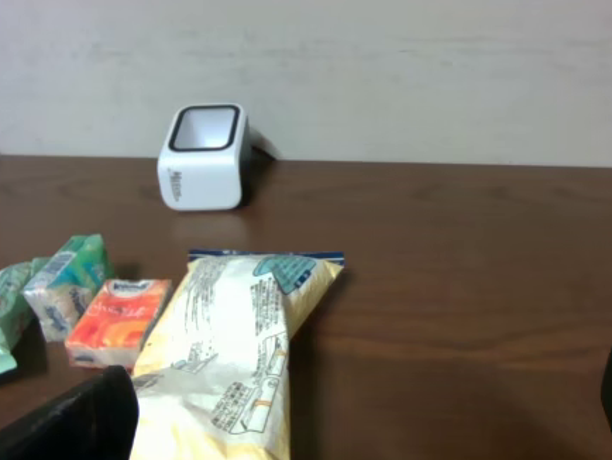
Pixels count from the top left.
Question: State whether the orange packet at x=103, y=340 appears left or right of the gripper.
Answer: Left.

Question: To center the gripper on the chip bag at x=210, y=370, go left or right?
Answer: Left.

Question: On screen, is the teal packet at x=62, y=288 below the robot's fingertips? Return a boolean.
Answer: False.

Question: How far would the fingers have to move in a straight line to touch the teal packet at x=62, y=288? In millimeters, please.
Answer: 310 millimetres.

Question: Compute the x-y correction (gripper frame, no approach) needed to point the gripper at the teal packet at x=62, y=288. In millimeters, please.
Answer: Left 212 millimetres and down 99 millimetres.

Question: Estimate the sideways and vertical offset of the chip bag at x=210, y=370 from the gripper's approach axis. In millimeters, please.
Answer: Left 85 millimetres and down 110 millimetres.

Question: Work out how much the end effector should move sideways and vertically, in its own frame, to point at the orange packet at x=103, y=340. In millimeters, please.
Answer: Left 170 millimetres and down 120 millimetres.

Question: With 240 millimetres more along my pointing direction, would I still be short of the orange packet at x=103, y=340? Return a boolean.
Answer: False

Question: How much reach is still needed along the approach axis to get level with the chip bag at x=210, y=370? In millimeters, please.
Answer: 133 millimetres.

